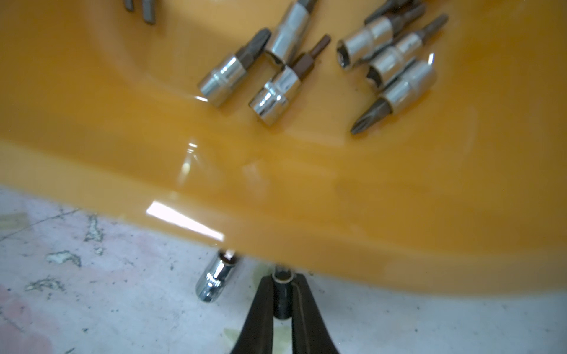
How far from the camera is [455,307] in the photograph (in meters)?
0.10

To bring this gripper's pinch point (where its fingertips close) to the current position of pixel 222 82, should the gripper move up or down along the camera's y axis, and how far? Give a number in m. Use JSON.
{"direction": "up", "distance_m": 0.082}

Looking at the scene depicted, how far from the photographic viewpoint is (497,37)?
63mm

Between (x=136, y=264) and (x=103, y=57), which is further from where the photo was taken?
(x=136, y=264)

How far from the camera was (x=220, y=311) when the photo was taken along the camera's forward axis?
101 millimetres

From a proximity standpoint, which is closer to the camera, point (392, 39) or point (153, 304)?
point (392, 39)

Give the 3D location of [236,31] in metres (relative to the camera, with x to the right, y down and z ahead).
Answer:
(-0.018, -0.053, 0.079)

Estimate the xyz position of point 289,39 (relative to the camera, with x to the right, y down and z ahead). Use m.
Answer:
(0.003, -0.045, 0.071)

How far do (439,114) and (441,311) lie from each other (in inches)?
3.55

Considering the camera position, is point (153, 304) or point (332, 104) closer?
point (332, 104)

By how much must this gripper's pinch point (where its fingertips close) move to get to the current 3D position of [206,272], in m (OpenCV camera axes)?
(-0.034, -0.008, -0.005)

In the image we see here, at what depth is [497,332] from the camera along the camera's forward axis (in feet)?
0.32

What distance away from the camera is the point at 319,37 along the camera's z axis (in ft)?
0.26

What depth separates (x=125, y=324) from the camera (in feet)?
0.34

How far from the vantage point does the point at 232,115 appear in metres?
0.08

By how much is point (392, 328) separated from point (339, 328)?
0.03m

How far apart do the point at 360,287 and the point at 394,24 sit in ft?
0.34

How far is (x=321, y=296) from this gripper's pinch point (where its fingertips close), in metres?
0.02

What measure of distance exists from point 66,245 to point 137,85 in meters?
0.09

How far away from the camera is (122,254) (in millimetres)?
99

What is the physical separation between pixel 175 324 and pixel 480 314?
0.503 feet

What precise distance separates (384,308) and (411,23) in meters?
0.12

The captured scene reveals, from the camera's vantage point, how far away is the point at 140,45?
0.08 m

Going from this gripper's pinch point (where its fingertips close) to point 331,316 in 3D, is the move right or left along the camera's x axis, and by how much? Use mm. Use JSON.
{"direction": "right", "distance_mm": 25}

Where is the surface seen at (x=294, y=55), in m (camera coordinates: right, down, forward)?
(0.005, -0.042, 0.077)
